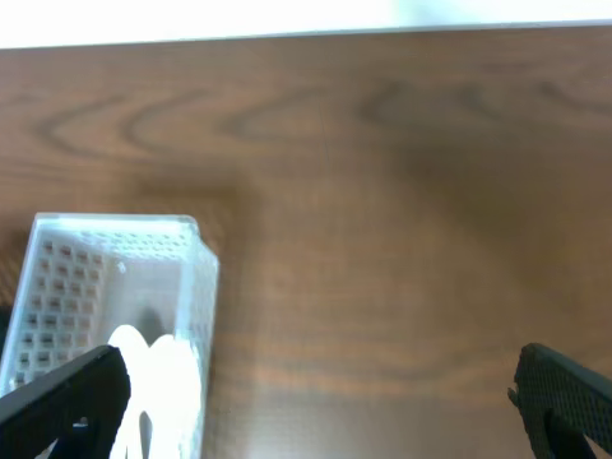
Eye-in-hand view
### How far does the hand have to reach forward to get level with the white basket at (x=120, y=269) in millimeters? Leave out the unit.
254

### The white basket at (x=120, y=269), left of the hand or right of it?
left

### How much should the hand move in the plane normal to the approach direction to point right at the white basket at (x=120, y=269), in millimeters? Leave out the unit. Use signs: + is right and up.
-179, -120

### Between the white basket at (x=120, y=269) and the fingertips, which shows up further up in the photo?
the white basket at (x=120, y=269)

